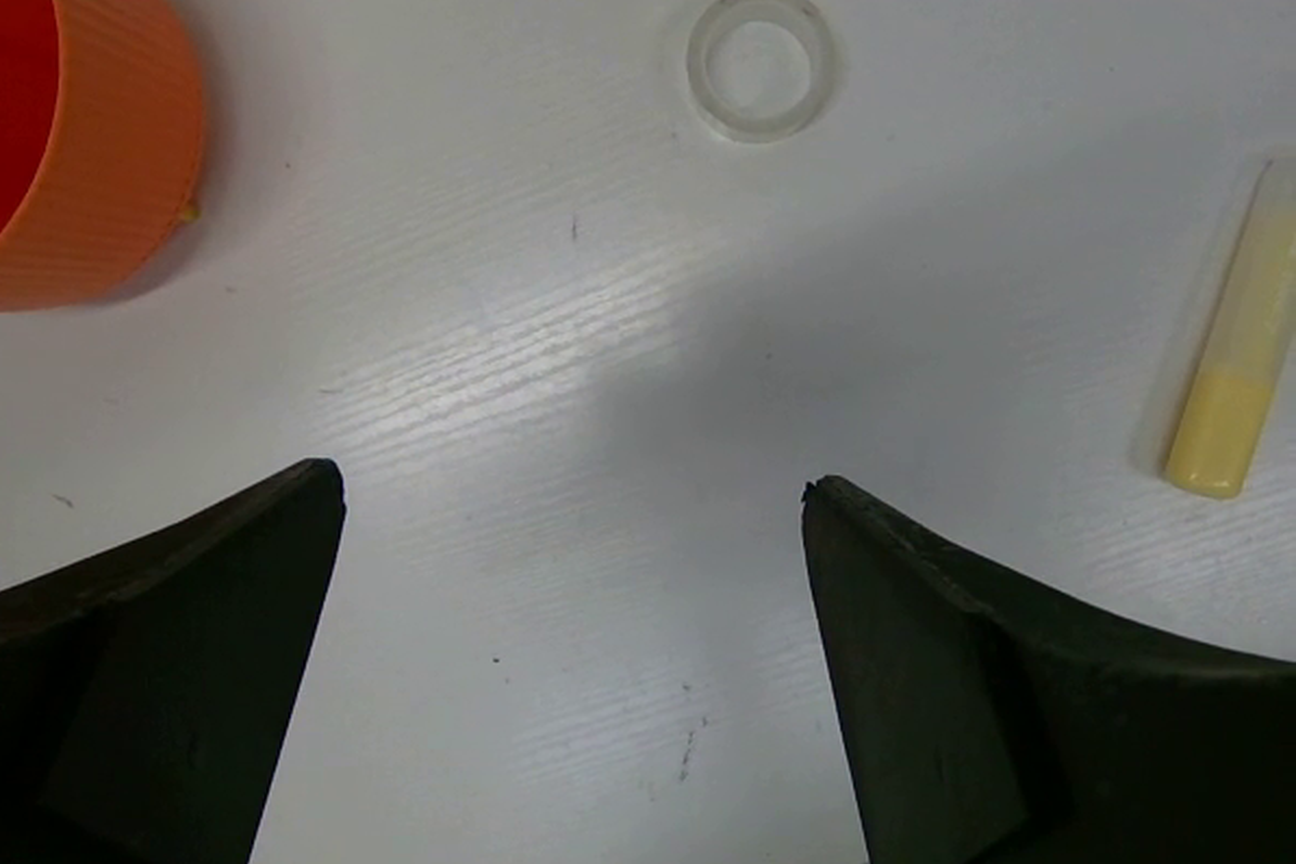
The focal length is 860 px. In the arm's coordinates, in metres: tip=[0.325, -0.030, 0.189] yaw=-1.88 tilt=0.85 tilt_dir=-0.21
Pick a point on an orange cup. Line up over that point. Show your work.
Orange cup: at (103, 183)
Where the gripper would land: (637, 418)
Gap right in the image ≈ -0.163 m
Gap up in the image ≈ 0.076 m
Image right, in the arm's axes = (cos(yaw), sin(yaw)) = (cos(-1.88), sin(-1.88)) = (-0.304, -0.953)
Image up, in the arm's axes = (-sin(yaw), cos(yaw)) = (0.953, -0.304)
Move = gap right * image right + gap up * image up = -0.163 * (-0.304, -0.953) + 0.076 * (0.953, -0.304) = (0.122, 0.132) m
New position = tip + move = (0.325, -0.030) + (0.122, 0.132) = (0.447, 0.102) m
Length of the move = sqrt(0.122^2 + 0.132^2) = 0.180 m
Lined up to begin with (within 0.02 m)? 0.180 >= 0.02, so no
